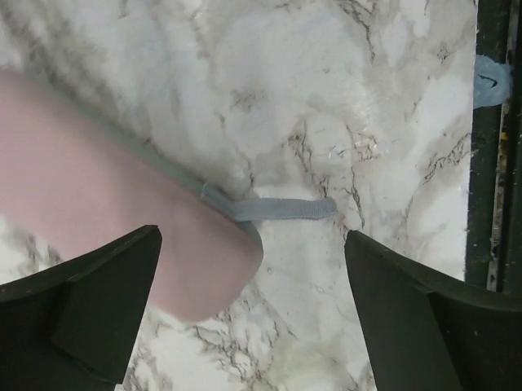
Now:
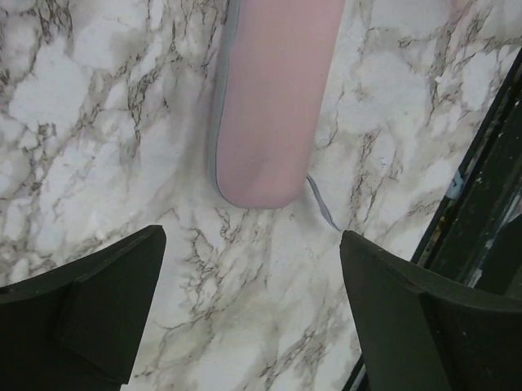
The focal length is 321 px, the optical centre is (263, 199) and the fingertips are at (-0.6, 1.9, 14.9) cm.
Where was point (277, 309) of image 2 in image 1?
[322, 346]
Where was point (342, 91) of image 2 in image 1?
[219, 117]
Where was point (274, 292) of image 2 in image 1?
[306, 336]
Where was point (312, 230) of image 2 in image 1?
[304, 269]
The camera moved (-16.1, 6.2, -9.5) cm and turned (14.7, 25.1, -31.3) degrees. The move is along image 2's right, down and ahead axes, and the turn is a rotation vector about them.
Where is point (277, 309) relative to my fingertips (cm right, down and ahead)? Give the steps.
In image 1: (322, 346)
Lens distortion: small
Without the rotation = (322, 346) rotated by (-14.7, -25.1, 31.3) degrees = (45, 446)
Parallax in x = 45 - 277 = -232 px
Pixels from centre = 45 - 263 = -218 px
Depth = (focal length * move right - pixels from centre * move ahead) / parallax = (321 * (-16.1) - (-218) * (-9.5)) / (-232) = (-5168.1 - 2071) / (-232) = -7239.1 / (-232) = 31.2 cm
Right of the camera = (x - centre x) * depth / focal length = (277 - 263) * 31.2 / 321 = 1.4 cm
Down from the camera = (y - centre y) * depth / focal length = (309 - 199) * 31.2 / 321 = 10.7 cm
From the fingertips = (right, down, depth) - fingertips = (1.4, 10.7, 31.2) - (-0.6, 1.9, 14.9) = (2.0, 8.8, 16.3) cm
Between the fingers? no
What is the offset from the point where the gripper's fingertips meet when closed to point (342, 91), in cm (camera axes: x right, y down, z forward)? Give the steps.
In image 1: (219, 117)
Lens distortion: small
Without the rotation = (219, 117) rotated by (-14.7, -25.1, 31.3) degrees = (104, 141)
Parallax in x = 104 - 342 = -238 px
Pixels from centre = 104 - 263 = -159 px
Depth = (focal length * move right - pixels from centre * move ahead) / parallax = (321 * (-16.1) - (-159) * (-9.5)) / (-238) = (-5168.1 - 1510.5) / (-238) = -6678.6 / (-238) = 28.1 cm
Right of the camera = (x - centre x) * depth / focal length = (342 - 263) * 28.1 / 321 = 6.9 cm
Down from the camera = (y - centre y) * depth / focal length = (91 - 199) * 28.1 / 321 = -9.5 cm
From the fingertips = (right, down, depth) - fingertips = (6.9, -9.5, 28.1) - (-0.6, 1.9, 14.9) = (7.5, -11.4, 13.2) cm
Between the fingers? no
